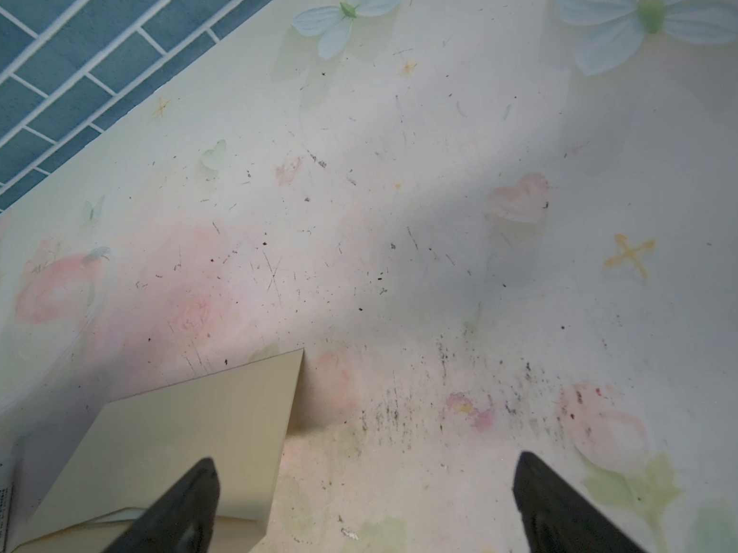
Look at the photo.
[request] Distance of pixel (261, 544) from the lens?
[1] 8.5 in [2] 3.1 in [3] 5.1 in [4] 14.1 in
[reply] [1]
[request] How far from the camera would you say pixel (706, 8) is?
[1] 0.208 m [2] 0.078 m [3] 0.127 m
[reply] [1]
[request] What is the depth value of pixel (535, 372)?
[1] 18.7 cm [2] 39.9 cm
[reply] [1]
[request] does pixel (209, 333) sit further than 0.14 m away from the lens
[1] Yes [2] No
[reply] [1]
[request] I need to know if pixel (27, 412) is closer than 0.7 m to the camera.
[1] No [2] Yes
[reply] [2]
